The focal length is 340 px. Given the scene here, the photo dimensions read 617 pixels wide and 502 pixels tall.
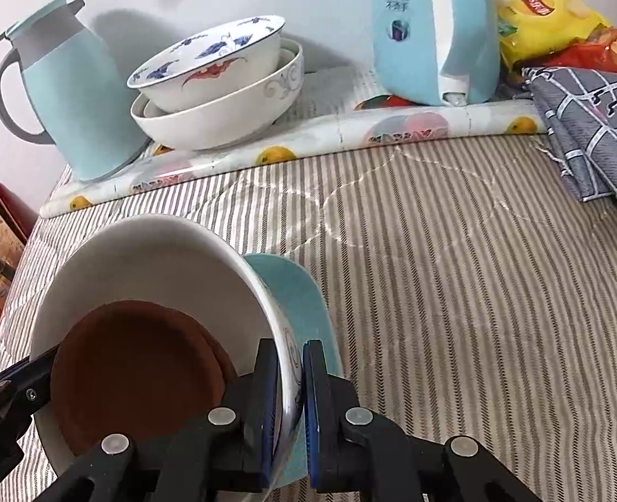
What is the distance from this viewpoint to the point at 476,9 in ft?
0.604

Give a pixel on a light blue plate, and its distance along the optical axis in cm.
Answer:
(311, 306), 18.5 cm

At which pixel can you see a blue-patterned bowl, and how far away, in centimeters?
(211,61), 24.6 centimeters

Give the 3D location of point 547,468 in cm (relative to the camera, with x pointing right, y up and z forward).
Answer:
(14.7, -12.8, 13.6)

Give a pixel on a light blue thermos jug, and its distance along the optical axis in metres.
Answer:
(72, 89), 0.283 metres

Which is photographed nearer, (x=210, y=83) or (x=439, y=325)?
(x=439, y=325)

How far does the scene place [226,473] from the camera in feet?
0.201

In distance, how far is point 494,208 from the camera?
24.8 cm

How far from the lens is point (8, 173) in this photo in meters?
0.494

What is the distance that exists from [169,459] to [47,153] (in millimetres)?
661

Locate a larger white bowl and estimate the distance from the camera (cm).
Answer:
[222,117], 27.5 cm

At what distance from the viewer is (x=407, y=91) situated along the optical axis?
1.052 feet

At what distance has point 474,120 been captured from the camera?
27.4cm

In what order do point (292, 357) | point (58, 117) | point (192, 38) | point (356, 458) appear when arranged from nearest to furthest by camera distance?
point (356, 458) → point (292, 357) → point (58, 117) → point (192, 38)

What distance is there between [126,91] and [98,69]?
52 millimetres

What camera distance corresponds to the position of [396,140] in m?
0.293

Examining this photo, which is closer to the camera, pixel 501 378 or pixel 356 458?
pixel 356 458

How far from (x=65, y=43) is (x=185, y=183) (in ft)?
0.744

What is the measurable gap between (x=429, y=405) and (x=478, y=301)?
0.077 meters

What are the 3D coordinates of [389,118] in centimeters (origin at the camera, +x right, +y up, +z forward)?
(7.4, 12.0, 28.8)

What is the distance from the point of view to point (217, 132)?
0.958 feet
